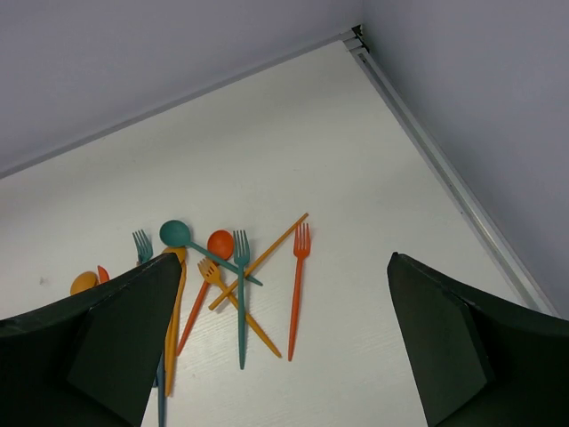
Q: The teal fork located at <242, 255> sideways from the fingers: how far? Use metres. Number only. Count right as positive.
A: -0.056
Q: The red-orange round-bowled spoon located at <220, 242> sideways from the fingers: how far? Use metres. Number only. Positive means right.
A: -0.088
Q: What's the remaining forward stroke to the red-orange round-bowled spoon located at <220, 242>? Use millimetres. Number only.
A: 210
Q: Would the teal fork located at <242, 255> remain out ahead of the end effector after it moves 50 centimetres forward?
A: no
